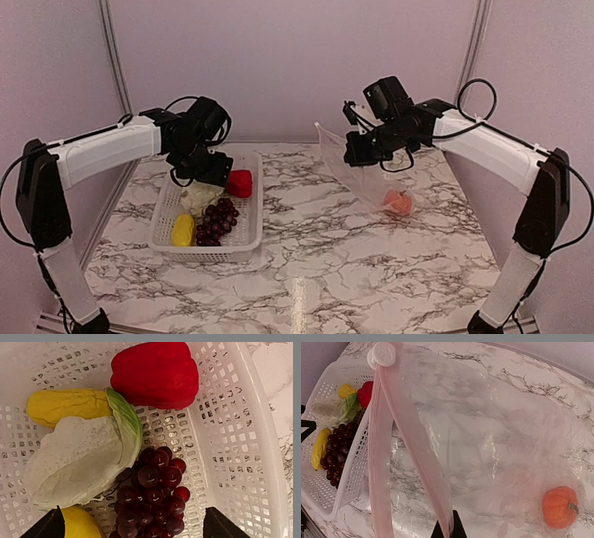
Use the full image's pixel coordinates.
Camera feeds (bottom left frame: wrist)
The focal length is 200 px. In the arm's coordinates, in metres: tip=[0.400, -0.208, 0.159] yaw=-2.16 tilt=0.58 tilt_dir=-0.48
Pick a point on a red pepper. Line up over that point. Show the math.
Red pepper: at (156, 374)
Going straight down, the gripper lands at: (140, 484)
Gap right in the picture ≈ 0.018 m
Gap up in the picture ≈ 0.105 m
Picture right, in the arm's axes = (cos(yaw), sin(yaw)) = (cos(-2.16), sin(-2.16)) = (-0.556, -0.831)
Picture up, in the arm's axes = (-sin(yaw), cos(yaw)) = (0.831, -0.556)
Move = gap right × picture right + gap up × picture up = 0.018 × (-0.556, -0.831) + 0.105 × (0.831, -0.556) = (0.077, -0.073) m
New position = tip + move = (0.400, -0.208) + (0.077, -0.073) = (0.477, -0.281) m
Length of the move = √(0.077² + (-0.073)²) = 0.106 m
Lined up before the move (within 0.02 m)? 0.106 ≥ 0.02, so no
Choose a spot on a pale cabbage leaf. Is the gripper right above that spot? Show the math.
Pale cabbage leaf: at (79, 459)
Going straight down, the gripper lands at: (140, 484)
Gap right in the picture ≈ -0.040 m
Gap up in the picture ≈ 0.029 m
Picture right, in the arm's axes = (cos(yaw), sin(yaw)) = (cos(-2.16), sin(-2.16)) = (-0.556, -0.831)
Picture up, in the arm's axes = (-sin(yaw), cos(yaw)) = (0.831, -0.556)
Move = gap right × picture right + gap up × picture up = -0.040 × (-0.556, -0.831) + 0.029 × (0.831, -0.556) = (0.046, 0.017) m
New position = tip + move = (0.400, -0.208) + (0.046, 0.017) = (0.446, -0.191) m
Length of the move = √(0.046² + 0.017²) = 0.049 m
Lined up (within 0.02 m)? 0.049 ≥ 0.02, so no
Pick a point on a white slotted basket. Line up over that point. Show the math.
White slotted basket: at (235, 417)
Going straight down, the gripper lands at: (140, 484)
Gap right in the picture ≈ 0.089 m
Gap up in the picture ≈ 0.061 m
Picture right, in the arm's axes = (cos(yaw), sin(yaw)) = (cos(-2.16), sin(-2.16)) = (-0.556, -0.831)
Picture up, in the arm's axes = (-sin(yaw), cos(yaw)) = (0.831, -0.556)
Move = gap right × picture right + gap up × picture up = 0.089 × (-0.556, -0.831) + 0.061 × (0.831, -0.556) = (0.001, -0.108) m
New position = tip + move = (0.400, -0.208) + (0.001, -0.108) = (0.401, -0.316) m
Length of the move = √(0.001² + (-0.108)²) = 0.108 m
Lined up before the move (within 0.02 m)? 0.108 ≥ 0.02, so no
